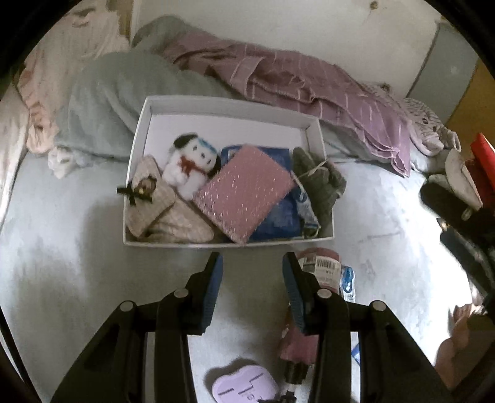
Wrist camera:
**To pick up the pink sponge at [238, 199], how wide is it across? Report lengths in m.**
0.102 m

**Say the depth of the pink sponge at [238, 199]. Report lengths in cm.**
21.0 cm

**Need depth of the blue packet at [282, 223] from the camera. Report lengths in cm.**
23.3 cm

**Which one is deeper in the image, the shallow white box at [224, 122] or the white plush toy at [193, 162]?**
the shallow white box

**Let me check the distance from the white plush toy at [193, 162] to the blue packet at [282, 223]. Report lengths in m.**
0.128 m

